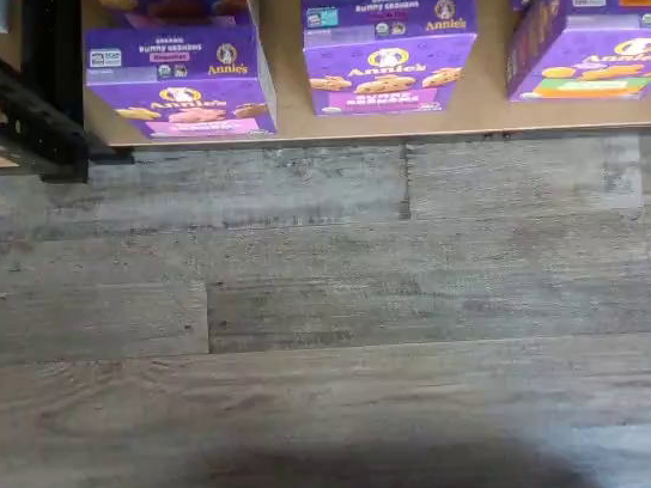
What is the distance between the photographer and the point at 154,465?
2.664ft

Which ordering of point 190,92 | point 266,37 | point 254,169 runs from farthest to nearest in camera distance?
point 254,169 → point 266,37 → point 190,92

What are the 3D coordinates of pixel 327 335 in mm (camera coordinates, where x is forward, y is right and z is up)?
(821, 2, -105)

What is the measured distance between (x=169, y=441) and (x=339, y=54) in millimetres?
476

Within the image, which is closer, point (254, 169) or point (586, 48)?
point (586, 48)

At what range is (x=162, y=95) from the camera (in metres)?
0.611

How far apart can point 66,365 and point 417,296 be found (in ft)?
1.349

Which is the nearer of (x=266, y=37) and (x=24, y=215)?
(x=266, y=37)

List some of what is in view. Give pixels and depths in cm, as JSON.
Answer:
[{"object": "tan shelf board", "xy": [290, 128], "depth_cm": 78.4}]

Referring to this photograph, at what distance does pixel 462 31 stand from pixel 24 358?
0.600 m

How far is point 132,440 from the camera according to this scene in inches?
32.16

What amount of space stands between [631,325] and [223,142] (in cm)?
51.1

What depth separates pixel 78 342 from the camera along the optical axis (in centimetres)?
83.2

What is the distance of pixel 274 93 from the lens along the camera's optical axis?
0.761 meters

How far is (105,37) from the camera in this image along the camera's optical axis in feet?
1.917

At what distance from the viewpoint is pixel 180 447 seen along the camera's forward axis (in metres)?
0.814

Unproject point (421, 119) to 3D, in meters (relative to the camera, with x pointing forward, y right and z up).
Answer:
(0.778, 0.103, 0.134)

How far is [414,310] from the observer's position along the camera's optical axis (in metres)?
0.820
